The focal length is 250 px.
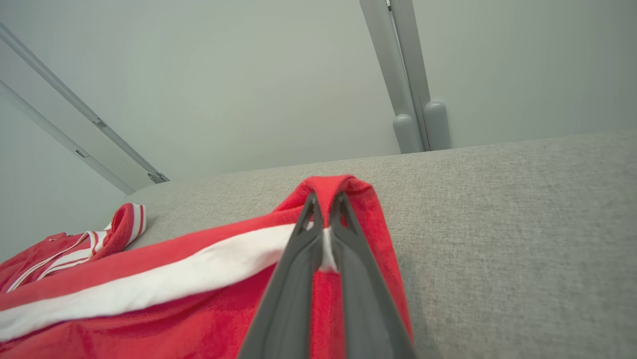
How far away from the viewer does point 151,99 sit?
2.151 feet

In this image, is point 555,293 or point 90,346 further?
point 90,346

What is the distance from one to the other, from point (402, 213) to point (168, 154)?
0.89 metres

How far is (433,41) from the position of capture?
1.203ft

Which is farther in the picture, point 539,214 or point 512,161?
point 512,161

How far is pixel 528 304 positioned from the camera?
0.09 m

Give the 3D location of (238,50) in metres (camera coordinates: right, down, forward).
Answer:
(-0.155, -0.246, 0.470)

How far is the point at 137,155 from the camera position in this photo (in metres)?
0.89

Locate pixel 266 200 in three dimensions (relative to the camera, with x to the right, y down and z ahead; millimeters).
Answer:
(-50, 21, 236)

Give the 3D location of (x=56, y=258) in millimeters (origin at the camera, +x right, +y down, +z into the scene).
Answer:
(-324, 99, 286)

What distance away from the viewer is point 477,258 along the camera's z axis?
11.5cm

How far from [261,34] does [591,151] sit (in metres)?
0.47

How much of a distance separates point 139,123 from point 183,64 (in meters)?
0.35

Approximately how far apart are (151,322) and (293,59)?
43.1 cm

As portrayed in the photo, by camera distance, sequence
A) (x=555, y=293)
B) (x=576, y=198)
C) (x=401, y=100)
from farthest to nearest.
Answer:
(x=401, y=100) → (x=576, y=198) → (x=555, y=293)

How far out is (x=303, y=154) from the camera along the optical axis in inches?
24.11

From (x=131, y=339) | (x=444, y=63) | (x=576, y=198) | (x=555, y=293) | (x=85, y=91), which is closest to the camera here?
(x=555, y=293)

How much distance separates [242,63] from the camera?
0.49m

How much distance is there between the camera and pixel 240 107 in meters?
0.57

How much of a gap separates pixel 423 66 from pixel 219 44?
38.1 centimetres

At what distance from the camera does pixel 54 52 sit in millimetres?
651

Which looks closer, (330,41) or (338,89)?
(330,41)

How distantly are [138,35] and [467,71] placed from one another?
0.66 m
